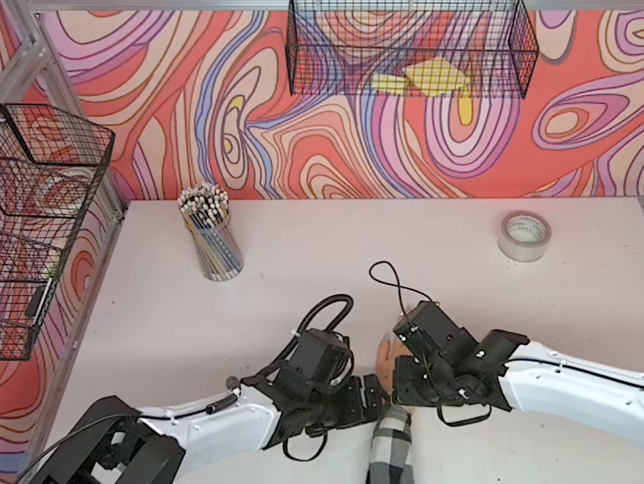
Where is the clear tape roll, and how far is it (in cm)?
(524, 236), 116.2 cm
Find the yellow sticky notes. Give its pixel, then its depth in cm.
(437, 77), 93.1 cm
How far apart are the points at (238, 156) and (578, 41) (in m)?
0.682
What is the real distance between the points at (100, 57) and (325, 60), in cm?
39.5
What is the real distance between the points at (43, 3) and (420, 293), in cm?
73.8
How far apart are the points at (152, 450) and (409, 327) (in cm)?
33.1
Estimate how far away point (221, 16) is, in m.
0.960
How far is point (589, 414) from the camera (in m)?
0.539
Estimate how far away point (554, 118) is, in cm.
112.3
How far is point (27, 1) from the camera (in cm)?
89.7
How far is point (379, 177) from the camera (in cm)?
123.0
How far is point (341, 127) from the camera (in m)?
1.139
